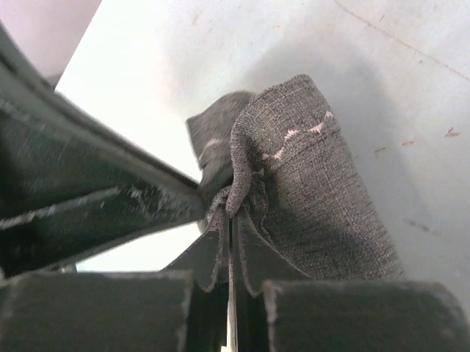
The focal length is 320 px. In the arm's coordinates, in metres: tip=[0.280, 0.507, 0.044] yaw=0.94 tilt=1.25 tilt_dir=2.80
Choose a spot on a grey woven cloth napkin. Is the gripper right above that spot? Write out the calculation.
Grey woven cloth napkin: at (272, 150)
Going straight down, the gripper lands at: (265, 217)
Offset right in the image ≈ 0.033 m
Offset up in the image ≈ 0.019 m
Image right, in the arm's axes = (cos(yaw), sin(yaw)) = (cos(0.94), sin(0.94)) = (0.590, 0.808)
Image up, in the arm's axes = (-sin(yaw), cos(yaw)) = (-0.808, 0.590)
Move = offset right × image right + offset up × image up = 0.033 × (0.590, 0.808) + 0.019 × (-0.808, 0.590) = (0.004, 0.038) m
New position = tip + move = (0.280, 0.507) + (0.004, 0.038) = (0.284, 0.545) m
Distance to move = √(0.004² + 0.038²) = 0.038 m
Lined up (within 0.02 m)? 0.038 ≥ 0.02, so no
